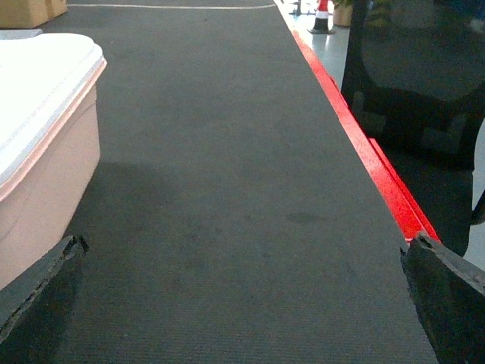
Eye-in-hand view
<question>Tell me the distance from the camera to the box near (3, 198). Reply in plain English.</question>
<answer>The camera sees the box near (3, 198) at a depth of 0.243m.</answer>
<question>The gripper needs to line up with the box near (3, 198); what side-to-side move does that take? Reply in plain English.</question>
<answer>Lining my fingers up with the box near (3, 198) takes a sideways move of 0.136m left.</answer>
